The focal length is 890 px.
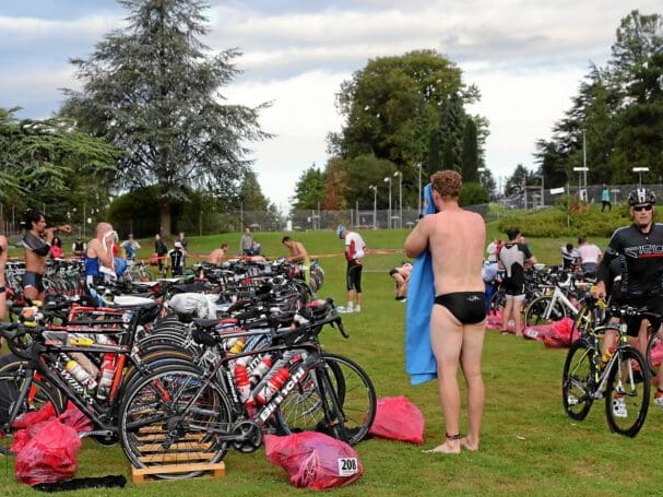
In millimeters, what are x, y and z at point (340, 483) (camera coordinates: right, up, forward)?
(54, -1445, 5472)

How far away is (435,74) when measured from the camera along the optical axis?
78.6m

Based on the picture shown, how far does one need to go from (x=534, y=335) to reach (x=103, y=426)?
874 centimetres

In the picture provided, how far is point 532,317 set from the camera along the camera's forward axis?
51.6 ft

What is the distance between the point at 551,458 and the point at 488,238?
37.6 meters

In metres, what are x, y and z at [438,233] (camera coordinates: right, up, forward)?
(0.74, 0.11, 6.17)

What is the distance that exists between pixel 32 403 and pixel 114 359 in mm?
616

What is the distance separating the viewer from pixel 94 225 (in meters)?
70.4

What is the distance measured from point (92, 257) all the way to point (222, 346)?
8.56 metres

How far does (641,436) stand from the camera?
688cm

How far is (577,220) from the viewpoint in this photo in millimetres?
42095

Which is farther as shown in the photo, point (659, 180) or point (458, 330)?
point (659, 180)

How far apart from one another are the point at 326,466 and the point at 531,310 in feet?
34.7

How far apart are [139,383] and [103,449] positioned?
0.98 meters

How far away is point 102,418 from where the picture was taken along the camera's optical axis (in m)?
6.12

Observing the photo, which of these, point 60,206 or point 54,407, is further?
point 60,206

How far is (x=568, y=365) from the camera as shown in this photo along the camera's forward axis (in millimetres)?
7766

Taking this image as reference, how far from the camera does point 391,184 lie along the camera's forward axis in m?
72.4

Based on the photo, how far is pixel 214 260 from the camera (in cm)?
1768

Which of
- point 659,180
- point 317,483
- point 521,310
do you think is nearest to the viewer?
point 317,483

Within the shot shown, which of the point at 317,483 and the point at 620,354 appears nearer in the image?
the point at 317,483

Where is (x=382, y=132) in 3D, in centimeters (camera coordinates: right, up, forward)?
(452, 1020, 7842)

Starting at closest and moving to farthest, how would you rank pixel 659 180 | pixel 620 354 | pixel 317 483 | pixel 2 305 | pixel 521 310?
pixel 317 483, pixel 620 354, pixel 2 305, pixel 521 310, pixel 659 180
